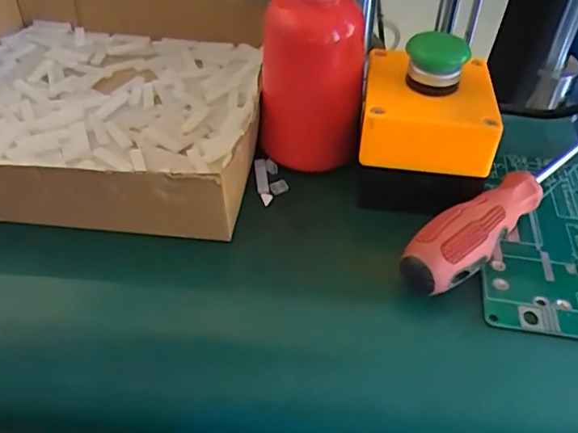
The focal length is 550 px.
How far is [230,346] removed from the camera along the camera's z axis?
27.5 cm

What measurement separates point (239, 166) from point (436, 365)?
14.4 cm

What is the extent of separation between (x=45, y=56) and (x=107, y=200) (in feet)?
0.72

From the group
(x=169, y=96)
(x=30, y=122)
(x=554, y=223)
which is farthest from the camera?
(x=169, y=96)

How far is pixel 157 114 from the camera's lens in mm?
386

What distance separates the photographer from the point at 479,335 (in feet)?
0.86

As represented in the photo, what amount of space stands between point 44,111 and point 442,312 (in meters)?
0.29

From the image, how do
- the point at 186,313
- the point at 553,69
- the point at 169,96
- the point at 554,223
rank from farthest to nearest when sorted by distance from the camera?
the point at 553,69
the point at 169,96
the point at 554,223
the point at 186,313

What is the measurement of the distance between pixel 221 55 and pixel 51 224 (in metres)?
0.21

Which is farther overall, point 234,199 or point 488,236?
point 234,199

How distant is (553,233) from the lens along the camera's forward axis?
30.4 cm

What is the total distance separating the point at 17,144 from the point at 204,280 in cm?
15.0

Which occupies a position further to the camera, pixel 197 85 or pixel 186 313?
pixel 197 85

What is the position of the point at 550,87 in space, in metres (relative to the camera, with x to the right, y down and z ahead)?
(0.273, -0.134, 0.555)

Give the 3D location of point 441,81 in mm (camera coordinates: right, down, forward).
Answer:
(83, -73, 291)

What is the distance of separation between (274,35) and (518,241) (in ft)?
0.58

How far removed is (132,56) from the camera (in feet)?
1.52

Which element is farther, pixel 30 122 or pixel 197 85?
pixel 197 85

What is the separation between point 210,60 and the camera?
445 millimetres

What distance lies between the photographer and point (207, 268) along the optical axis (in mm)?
290

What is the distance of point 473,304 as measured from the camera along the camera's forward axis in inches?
10.53

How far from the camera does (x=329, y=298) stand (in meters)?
0.29

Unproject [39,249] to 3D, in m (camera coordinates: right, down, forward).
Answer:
(-0.135, 0.018, 0.304)
